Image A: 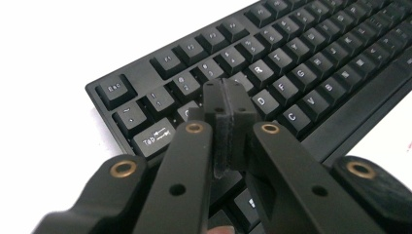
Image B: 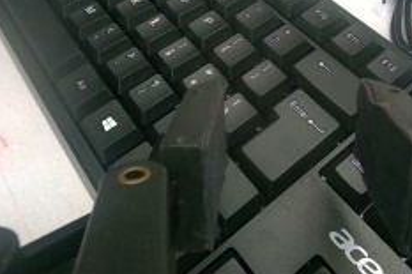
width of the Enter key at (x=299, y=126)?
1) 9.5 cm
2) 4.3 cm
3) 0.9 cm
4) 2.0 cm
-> 4
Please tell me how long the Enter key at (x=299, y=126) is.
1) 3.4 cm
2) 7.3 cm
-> 1
